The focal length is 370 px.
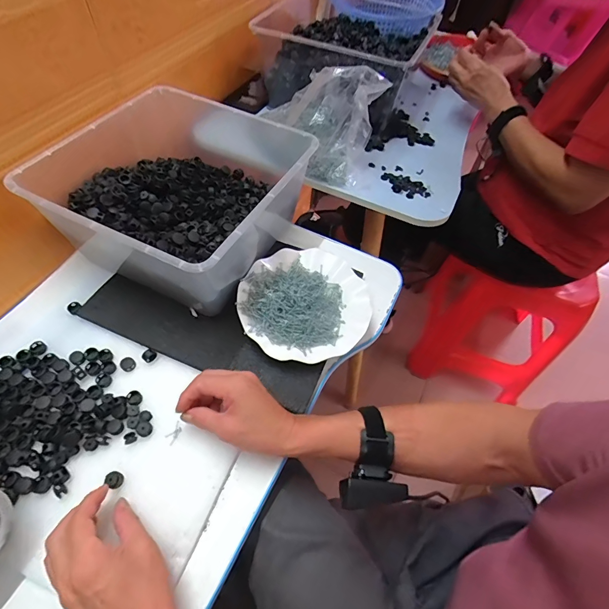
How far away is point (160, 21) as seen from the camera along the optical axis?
0.567 m

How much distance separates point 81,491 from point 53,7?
0.547 metres

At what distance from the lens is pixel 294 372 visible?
1.570 ft

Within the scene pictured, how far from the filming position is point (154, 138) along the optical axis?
61.9 centimetres

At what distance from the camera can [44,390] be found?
17.62 inches

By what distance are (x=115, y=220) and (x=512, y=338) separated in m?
1.244

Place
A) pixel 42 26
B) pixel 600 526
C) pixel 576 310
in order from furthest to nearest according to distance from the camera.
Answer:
pixel 576 310
pixel 42 26
pixel 600 526

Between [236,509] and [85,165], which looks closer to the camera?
[236,509]

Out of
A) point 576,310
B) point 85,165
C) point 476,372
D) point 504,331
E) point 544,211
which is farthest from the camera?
point 504,331

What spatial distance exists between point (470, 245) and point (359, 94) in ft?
1.290

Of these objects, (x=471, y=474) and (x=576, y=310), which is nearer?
(x=471, y=474)

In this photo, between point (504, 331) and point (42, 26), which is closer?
point (42, 26)

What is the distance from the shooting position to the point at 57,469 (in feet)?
1.318

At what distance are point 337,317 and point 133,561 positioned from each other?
0.350 meters

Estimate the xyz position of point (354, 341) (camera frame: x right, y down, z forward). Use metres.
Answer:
(0.067, 0.050, 0.492)

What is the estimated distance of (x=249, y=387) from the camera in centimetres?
39.8

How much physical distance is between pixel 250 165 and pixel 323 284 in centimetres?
27.0

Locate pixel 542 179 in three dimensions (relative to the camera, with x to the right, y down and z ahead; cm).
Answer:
(39.9, -21.1, 61.7)

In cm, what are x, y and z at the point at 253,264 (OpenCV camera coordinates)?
(-7.6, -5.9, 54.4)

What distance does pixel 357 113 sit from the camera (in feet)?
1.942

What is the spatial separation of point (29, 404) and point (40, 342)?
0.087 meters

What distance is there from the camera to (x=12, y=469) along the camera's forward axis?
1.304ft

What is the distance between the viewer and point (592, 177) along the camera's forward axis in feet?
1.846
